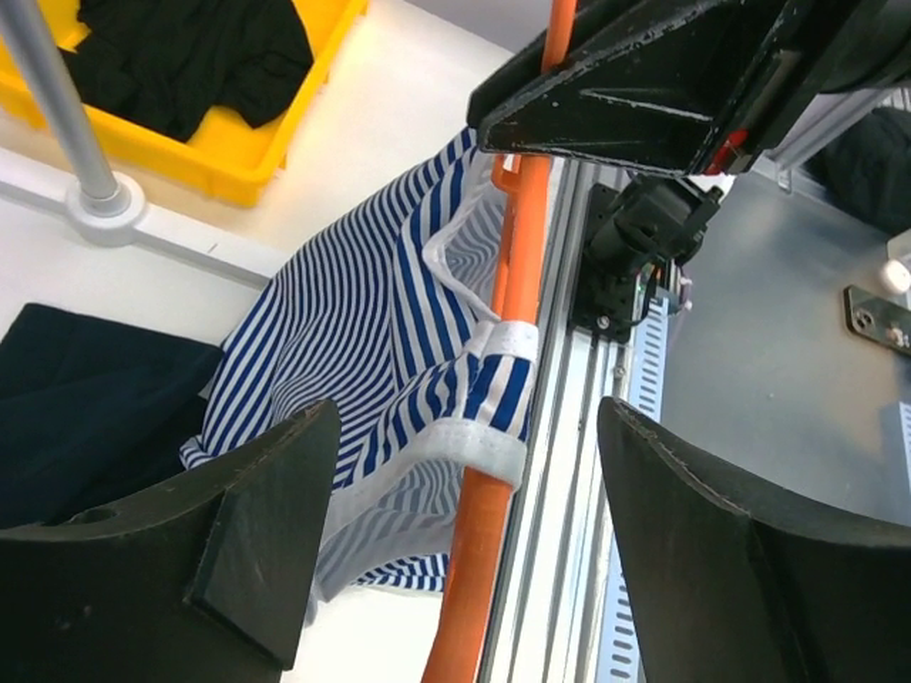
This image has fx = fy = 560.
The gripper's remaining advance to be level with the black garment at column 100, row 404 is 0.131 meters.
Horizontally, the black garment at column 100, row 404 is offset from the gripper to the left.
